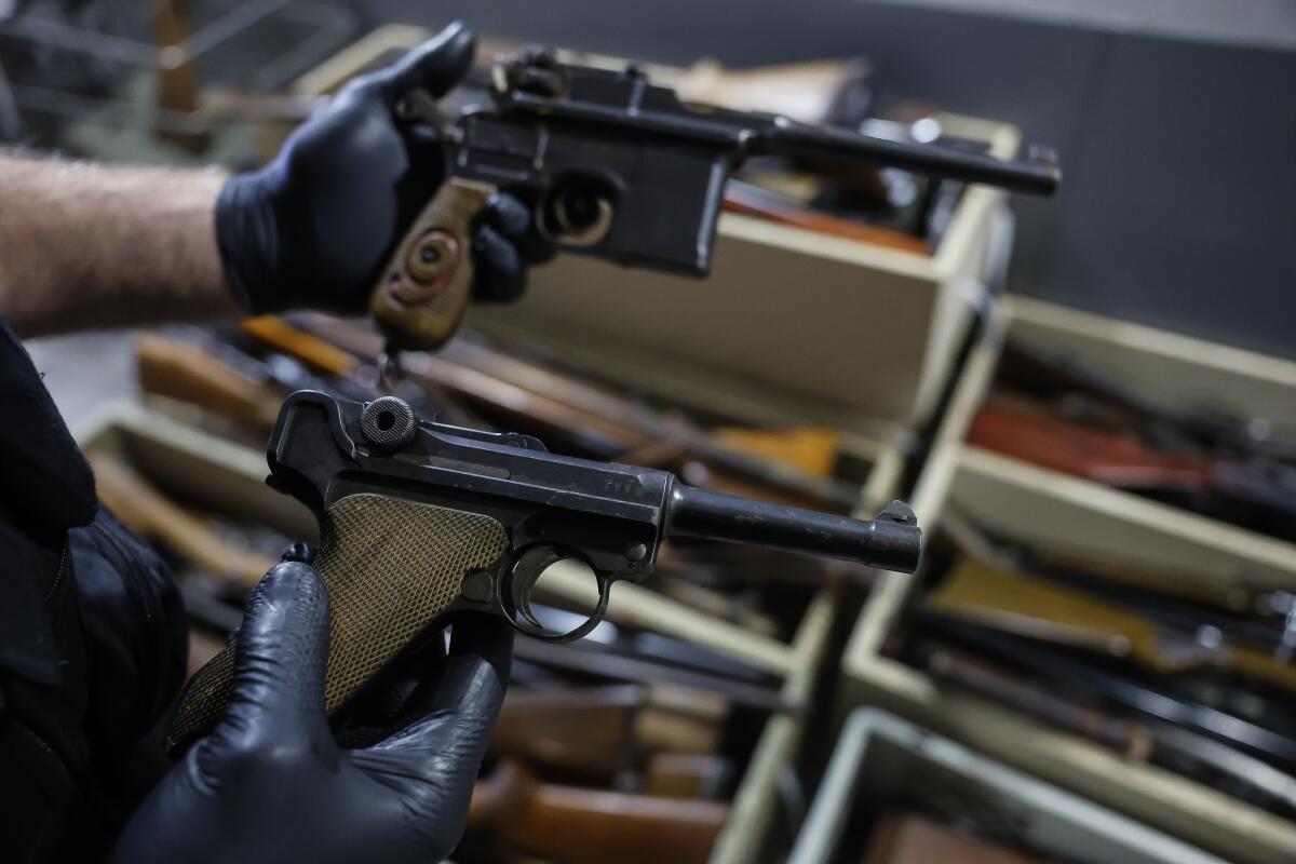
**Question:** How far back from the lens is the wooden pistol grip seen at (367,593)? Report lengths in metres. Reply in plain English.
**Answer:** The range from the camera to the wooden pistol grip seen at (367,593) is 0.366 metres.

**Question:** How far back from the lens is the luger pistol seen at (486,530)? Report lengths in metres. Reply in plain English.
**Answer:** The range from the camera to the luger pistol seen at (486,530) is 0.372 metres.

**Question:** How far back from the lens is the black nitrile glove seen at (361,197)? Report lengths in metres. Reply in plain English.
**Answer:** The range from the camera to the black nitrile glove seen at (361,197) is 0.541 metres.

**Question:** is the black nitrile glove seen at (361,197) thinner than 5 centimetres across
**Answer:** no

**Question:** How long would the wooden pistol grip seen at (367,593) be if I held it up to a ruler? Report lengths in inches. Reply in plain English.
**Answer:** Lengthwise, the wooden pistol grip seen at (367,593) comes in at around 4.5 inches.

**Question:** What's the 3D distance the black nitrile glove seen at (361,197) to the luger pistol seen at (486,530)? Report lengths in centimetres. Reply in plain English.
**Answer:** As the crow flies, the black nitrile glove seen at (361,197) to the luger pistol seen at (486,530) is 22.6 centimetres.

